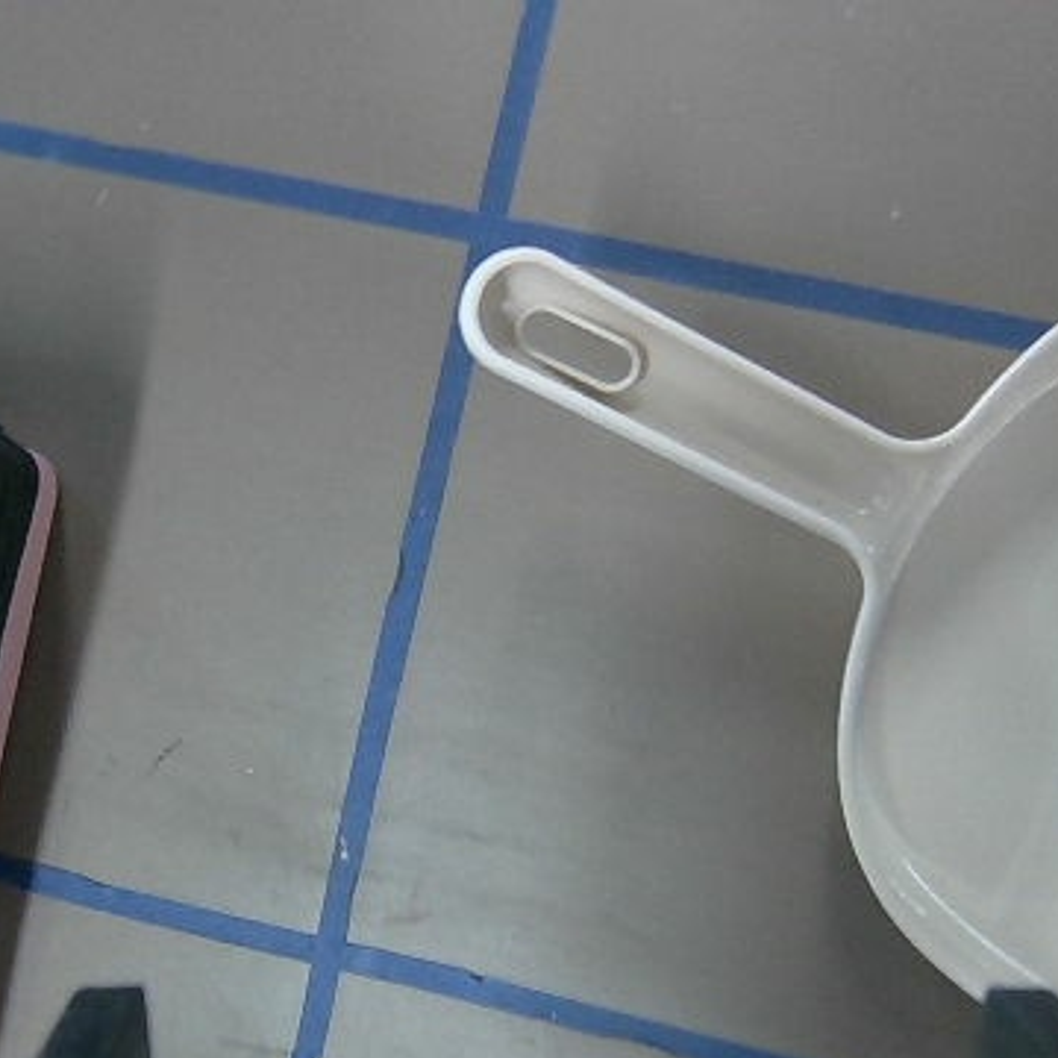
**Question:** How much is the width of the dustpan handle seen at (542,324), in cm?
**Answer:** I'd estimate 3.4cm.

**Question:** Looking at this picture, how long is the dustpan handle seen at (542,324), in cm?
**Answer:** Best guess, 14.6cm.

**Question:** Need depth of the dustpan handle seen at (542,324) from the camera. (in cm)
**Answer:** The dustpan handle seen at (542,324) sits about 40.6cm away.

